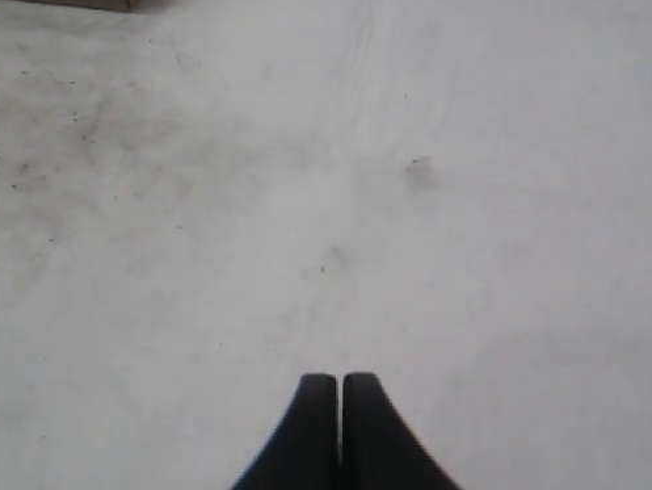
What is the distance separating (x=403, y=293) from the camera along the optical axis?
0.805 feet

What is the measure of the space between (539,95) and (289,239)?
0.532 feet

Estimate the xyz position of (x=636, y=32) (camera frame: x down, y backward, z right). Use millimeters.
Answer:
(-125, -375, 182)

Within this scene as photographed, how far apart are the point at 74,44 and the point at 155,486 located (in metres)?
0.246

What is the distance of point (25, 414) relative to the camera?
0.692ft

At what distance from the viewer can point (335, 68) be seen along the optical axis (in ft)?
1.114

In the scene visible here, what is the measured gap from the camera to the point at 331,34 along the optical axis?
361mm

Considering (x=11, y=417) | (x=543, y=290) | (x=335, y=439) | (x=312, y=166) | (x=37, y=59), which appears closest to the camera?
(x=335, y=439)

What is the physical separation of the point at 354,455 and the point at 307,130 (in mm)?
232

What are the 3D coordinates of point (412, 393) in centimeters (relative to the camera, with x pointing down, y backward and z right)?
(5.0, -21.9, 2.9)

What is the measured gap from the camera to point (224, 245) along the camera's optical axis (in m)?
0.259

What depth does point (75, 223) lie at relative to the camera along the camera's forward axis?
26.4 centimetres

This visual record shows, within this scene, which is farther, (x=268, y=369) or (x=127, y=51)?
(x=127, y=51)

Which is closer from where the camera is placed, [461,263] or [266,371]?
[266,371]

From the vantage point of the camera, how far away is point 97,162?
11.32 inches

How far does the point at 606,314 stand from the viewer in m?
0.242

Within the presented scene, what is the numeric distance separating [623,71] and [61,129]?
0.954 feet

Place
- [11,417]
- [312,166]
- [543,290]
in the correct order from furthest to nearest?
[312,166], [543,290], [11,417]

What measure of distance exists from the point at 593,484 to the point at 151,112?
24.3 cm

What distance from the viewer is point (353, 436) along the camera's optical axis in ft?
0.306

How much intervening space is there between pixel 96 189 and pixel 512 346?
0.593 feet

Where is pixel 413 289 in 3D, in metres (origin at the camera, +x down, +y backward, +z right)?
(0.017, -0.247, 0.034)

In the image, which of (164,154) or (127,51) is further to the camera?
(127,51)
